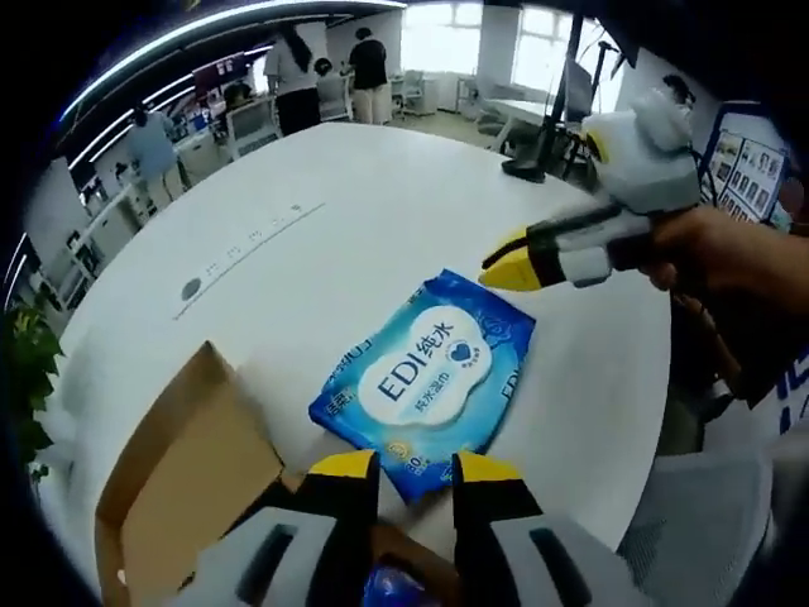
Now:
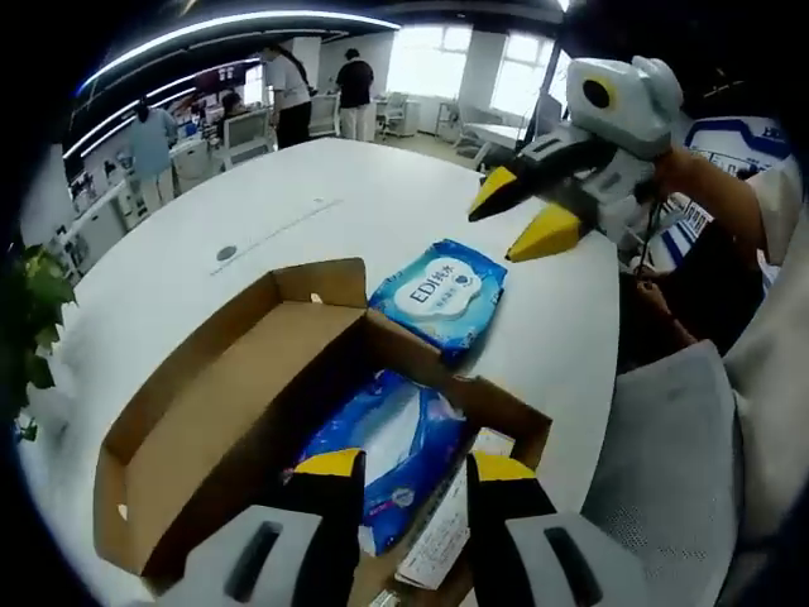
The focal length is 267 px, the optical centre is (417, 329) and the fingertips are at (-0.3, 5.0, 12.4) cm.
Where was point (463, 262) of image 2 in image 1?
[468, 314]
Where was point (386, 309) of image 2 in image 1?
[343, 407]
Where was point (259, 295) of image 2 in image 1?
[200, 373]
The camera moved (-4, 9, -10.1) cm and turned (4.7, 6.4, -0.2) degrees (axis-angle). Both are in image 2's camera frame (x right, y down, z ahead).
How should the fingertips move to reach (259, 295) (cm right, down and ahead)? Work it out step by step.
Match in image 1: (200, 373)
Lens distortion: too large to triangulate
Depth by eye ≈ 25.7 cm
Right of the camera ≈ -17.4 cm
Down from the camera ≈ -3.8 cm
From the fingertips = (right, down, depth) - fingertips = (-17.4, -3.8, 25.7) - (-0.3, 5.0, 12.4) = (-17.1, -8.8, 13.3) cm
Is that point where the fingertips would close? no
